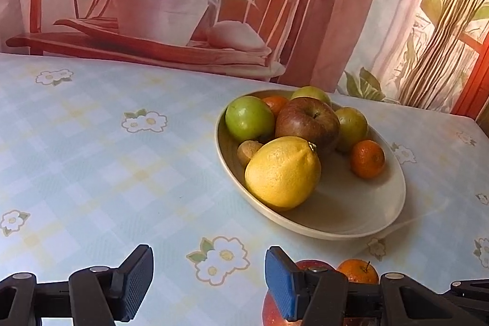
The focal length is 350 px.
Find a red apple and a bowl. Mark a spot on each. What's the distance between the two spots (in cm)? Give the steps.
Red apple: at (306, 118), depth ≈ 29.1 cm
Bowl: at (345, 207), depth ≈ 30.3 cm
Difference across the image ≈ 8.9 cm
Depth difference = 30.3 - 29.1 = 1.2 cm
Distance = √(difference across the image² + depth difference²) = √(8.9² + 1.2²) = 9.0 cm
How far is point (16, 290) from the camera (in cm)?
8.2
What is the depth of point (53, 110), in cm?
33.7
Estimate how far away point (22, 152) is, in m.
0.289
